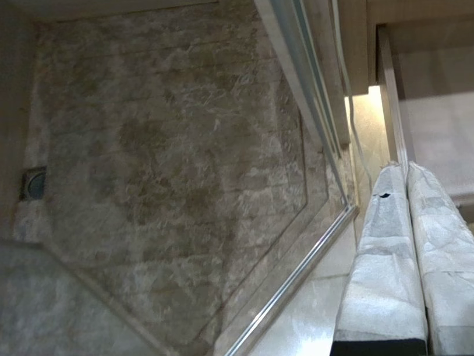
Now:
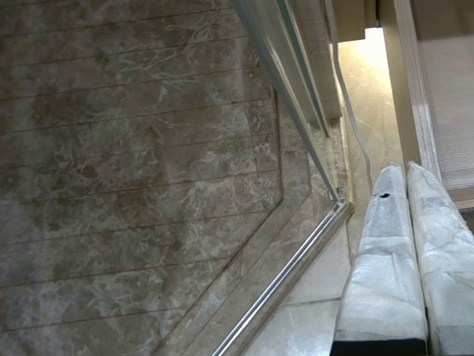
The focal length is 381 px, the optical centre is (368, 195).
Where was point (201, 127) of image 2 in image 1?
[246, 150]
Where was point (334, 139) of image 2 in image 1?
[345, 159]
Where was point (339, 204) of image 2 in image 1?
[349, 207]
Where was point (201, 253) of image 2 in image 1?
[249, 241]
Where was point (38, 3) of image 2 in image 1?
[120, 54]
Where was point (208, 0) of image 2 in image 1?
[248, 52]
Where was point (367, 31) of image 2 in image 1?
[370, 88]
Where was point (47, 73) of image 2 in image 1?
[129, 108]
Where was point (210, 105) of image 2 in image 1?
[252, 133]
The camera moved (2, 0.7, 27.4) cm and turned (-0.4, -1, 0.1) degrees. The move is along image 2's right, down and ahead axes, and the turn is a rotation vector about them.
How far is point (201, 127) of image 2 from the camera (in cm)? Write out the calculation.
In image 1: (246, 150)
Lens distortion: small
Corrected for the turn = (246, 150) rotated by (0.4, 1, -0.1) degrees = (253, 148)
Shift in x = 253 - 201 = 52 px
Pixels from centre = 253 - 368 = -115 px
Depth = (focal length * move right - pixels from centre * move ahead) / shift = (381 * 2 - (-115) * 27.4) / 52 = (762 - (-3151)) / 52 = 3913 / 52 = 75.2 cm
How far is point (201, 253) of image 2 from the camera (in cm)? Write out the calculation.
In image 1: (249, 241)
Lens distortion: small
Corrected for the turn = (249, 241) rotated by (0.4, 1, -0.1) degrees = (256, 238)
Shift in x = 256 - 201 = 55 px
Pixels from centre = 256 - 368 = -112 px
Depth = (focal length * move right - pixels from centre * move ahead) / shift = (381 * 2 - (-112) * 27.4) / 55 = (762 - (-3068.8)) / 55 = 3830.8 / 55 = 69.7 cm
